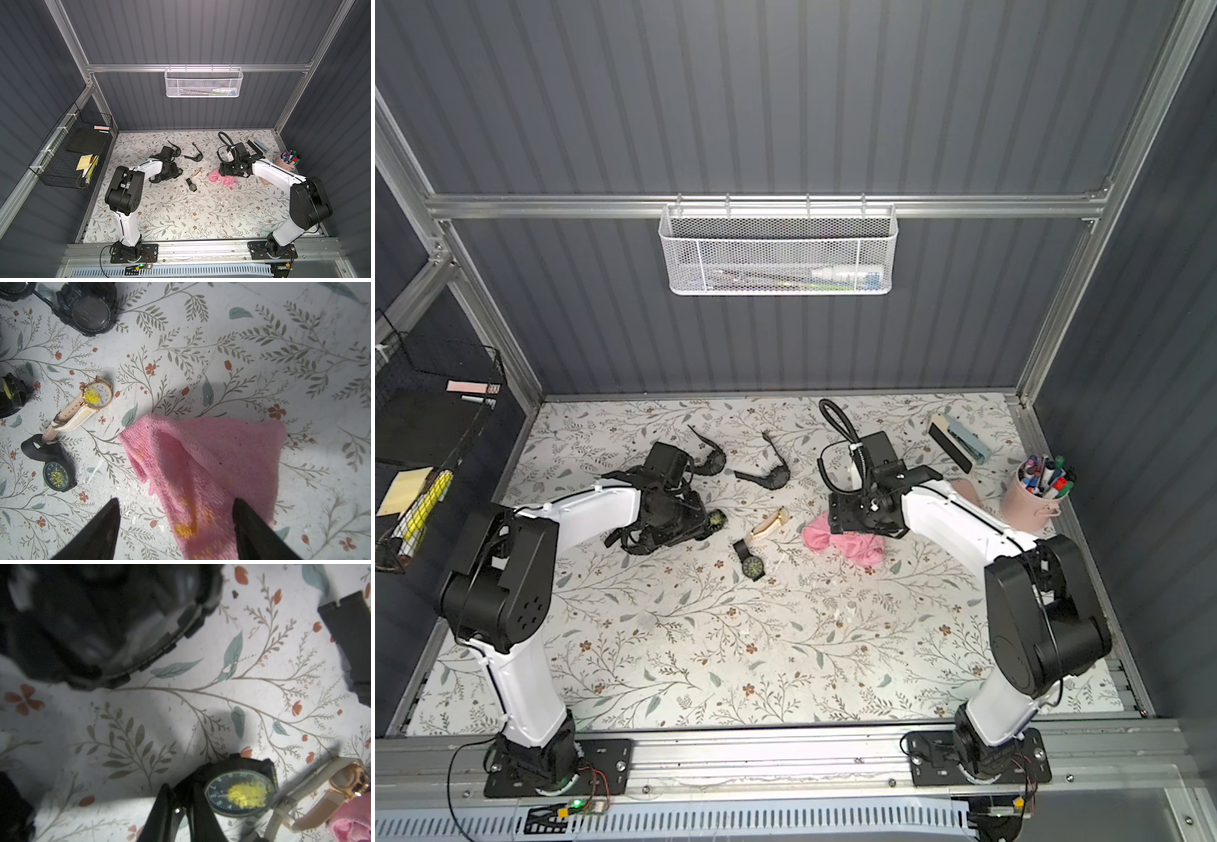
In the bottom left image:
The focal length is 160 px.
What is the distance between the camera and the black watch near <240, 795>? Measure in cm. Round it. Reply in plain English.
In this image, the depth of the black watch near <240, 795> is roughly 10 cm.

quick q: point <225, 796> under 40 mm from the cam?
no

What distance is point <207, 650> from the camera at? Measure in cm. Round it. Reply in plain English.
Along the camera's viewing axis, point <207, 650> is 9 cm out.

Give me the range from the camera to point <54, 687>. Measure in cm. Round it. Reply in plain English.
From where the picture was taken, point <54, 687> is about 7 cm away.

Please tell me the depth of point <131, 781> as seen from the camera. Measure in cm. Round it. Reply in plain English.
In this image, the depth of point <131, 781> is roughly 9 cm.

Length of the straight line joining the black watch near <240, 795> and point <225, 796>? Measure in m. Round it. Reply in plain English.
The distance from the black watch near <240, 795> to point <225, 796> is 0.01 m.

